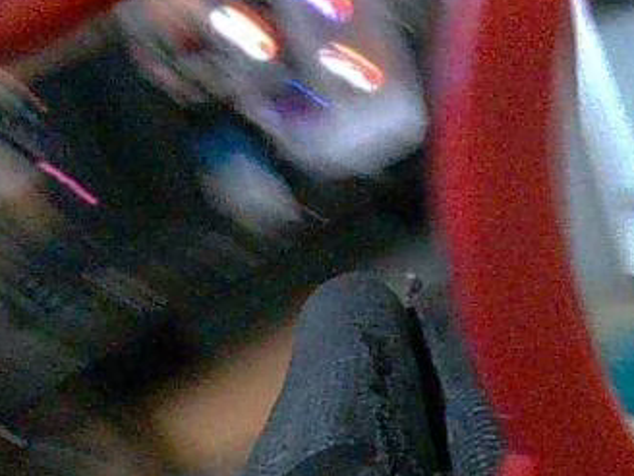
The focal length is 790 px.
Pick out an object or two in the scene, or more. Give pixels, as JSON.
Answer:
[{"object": "red hanger", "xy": [509, 186]}]

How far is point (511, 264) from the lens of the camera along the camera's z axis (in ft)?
0.206

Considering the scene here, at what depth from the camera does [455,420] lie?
66 millimetres

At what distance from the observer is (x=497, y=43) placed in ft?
0.217

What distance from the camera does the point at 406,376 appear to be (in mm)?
69

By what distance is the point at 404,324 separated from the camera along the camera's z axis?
77mm
